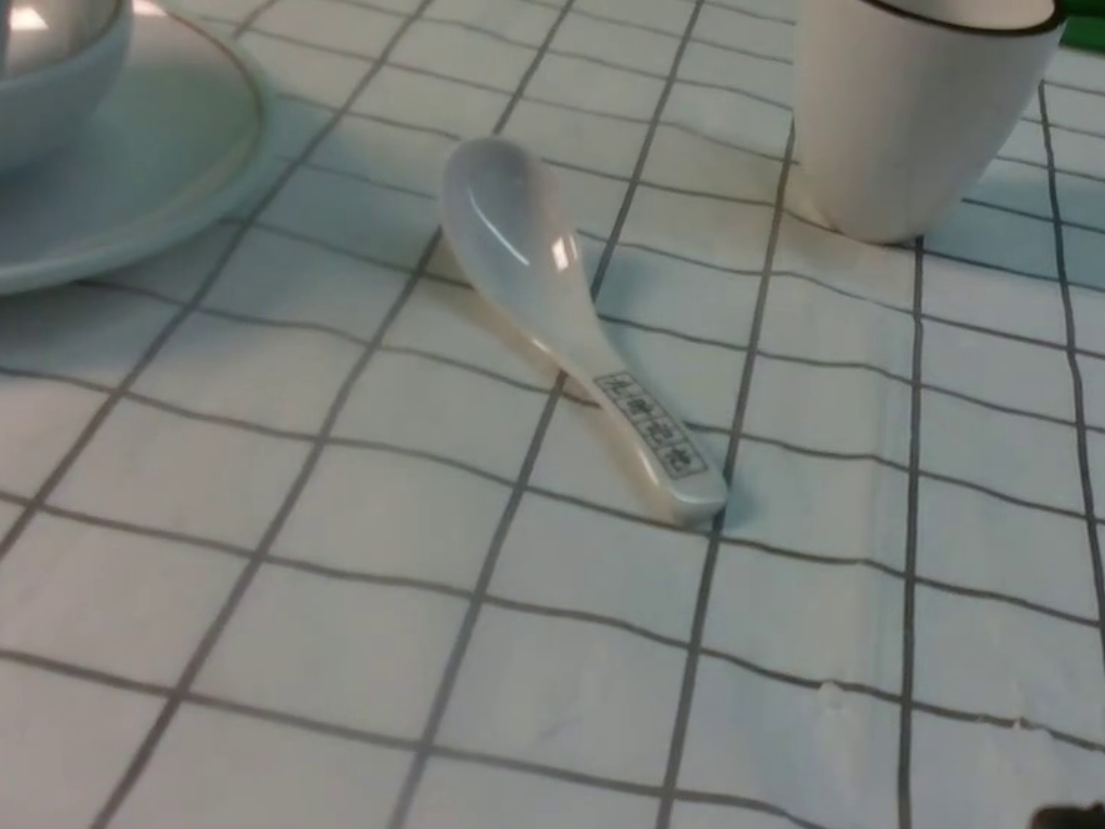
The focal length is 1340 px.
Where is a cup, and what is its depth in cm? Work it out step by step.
Pixel: (915, 64)
Edge pixels: (795, 119), (1018, 119)
Size in pixels = 1018 - 795 = 223 px
Real size ~ 6.6 cm
Depth = focal length * real size / size in pixels = 1340 * 6.6 / 223 = 39.7 cm
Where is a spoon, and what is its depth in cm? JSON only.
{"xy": [501, 215], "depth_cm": 36.7}
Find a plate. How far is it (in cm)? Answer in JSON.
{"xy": [166, 160], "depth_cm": 36.8}
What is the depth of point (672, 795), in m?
0.26
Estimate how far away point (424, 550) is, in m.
0.30
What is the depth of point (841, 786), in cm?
26.9
